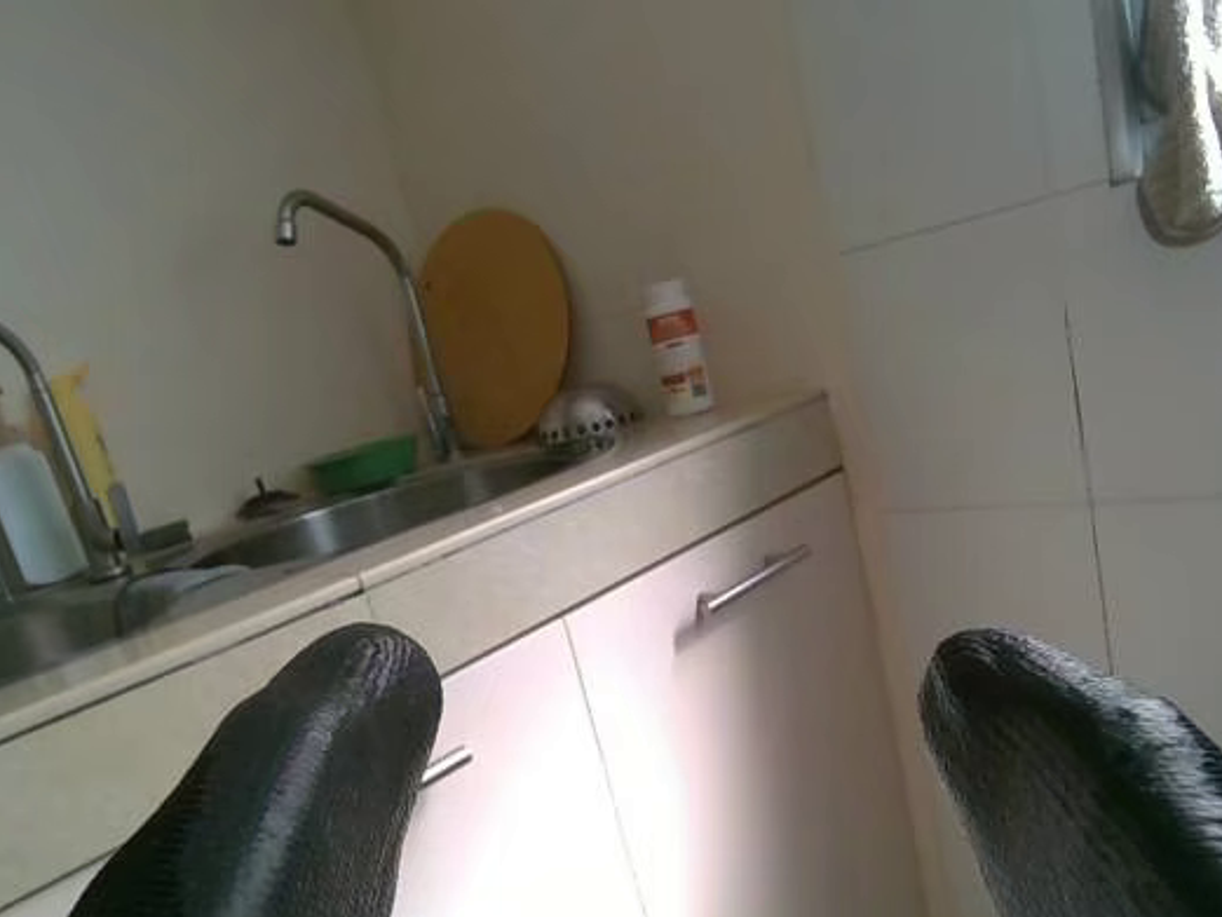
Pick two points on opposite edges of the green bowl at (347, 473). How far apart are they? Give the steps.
Physical span ~ 13.0 cm
Edge pixels: (310, 486), (416, 451)
Span in pixels = sqrt((416 - 310)**2 + (486 - 451)**2) = 112 px
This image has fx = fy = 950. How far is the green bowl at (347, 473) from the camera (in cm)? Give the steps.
Depth = focal length * physical span / span in pixels = 950 * 13.0 / 112 = 110.3 cm
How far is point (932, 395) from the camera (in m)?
0.836
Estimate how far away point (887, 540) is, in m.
0.915
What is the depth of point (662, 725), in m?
0.757
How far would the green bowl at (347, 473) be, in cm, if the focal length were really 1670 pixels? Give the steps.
Depth = focal length * physical span / span in pixels = 1670 * 13.0 / 112 = 193.8 cm
